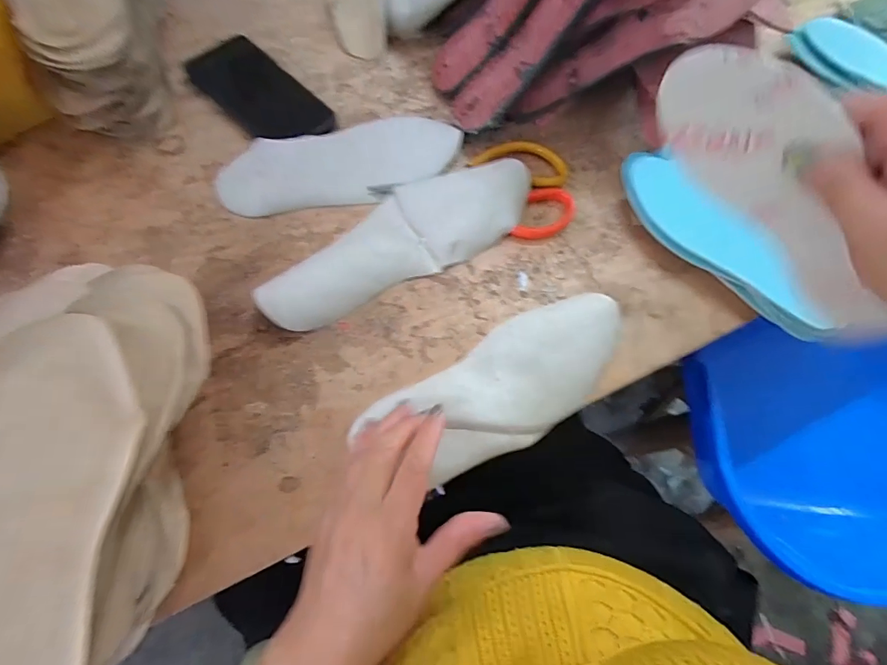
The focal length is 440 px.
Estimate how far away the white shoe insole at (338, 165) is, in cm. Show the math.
Opposite edges: (214, 186), (463, 144)
Real size across the view ≈ 24.1 cm
Size in pixels = √((463 - 214)² + (186 - 144)²) = 253 px
Depth = focal length · real size / size in pixels = 440 · 24.1 / 253 = 41.9 cm
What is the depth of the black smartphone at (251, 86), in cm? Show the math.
Opposite edges: (220, 42), (326, 134)
Real size across the view ≈ 14.3 cm
Size in pixels = √((326 - 220)² + (134 - 42)²) = 140 px
Depth = focal length · real size / size in pixels = 440 · 14.3 / 140 = 44.9 cm
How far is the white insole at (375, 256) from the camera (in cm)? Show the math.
Opposite edges: (256, 305), (530, 177)
Real size across the view ≈ 27.1 cm
Size in pixels = √((530 - 256)² + (305 - 177)²) = 302 px
Depth = focal length · real size / size in pixels = 440 · 27.1 / 302 = 39.5 cm
